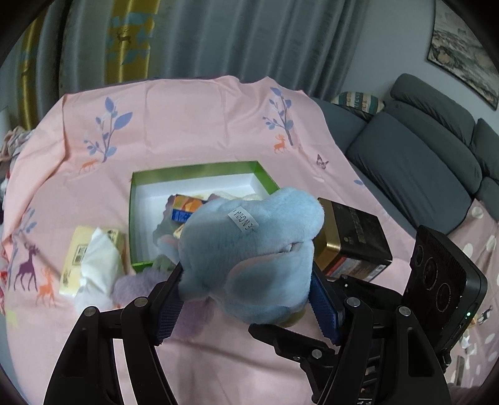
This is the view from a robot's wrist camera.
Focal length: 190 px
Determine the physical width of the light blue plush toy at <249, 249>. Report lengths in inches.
About 2.7 inches.
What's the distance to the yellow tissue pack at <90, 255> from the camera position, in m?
About 0.192 metres.
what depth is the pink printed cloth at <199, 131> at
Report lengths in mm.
About 530 millimetres.
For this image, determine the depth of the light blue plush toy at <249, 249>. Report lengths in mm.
About 84 millimetres.
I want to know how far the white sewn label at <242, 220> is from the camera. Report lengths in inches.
About 3.5 inches.
